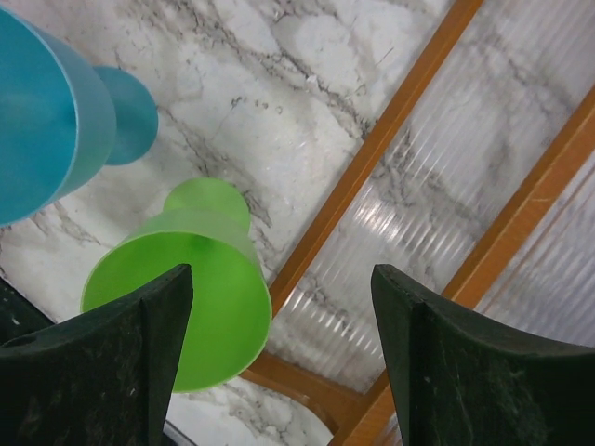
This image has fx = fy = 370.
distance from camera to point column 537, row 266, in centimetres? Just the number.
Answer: 39.2
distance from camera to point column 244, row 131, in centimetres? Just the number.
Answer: 30.6
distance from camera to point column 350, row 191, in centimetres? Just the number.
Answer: 30.7
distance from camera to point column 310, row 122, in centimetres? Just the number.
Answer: 31.3
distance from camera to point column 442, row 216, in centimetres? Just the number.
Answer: 35.7
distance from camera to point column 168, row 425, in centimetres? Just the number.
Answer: 37.3
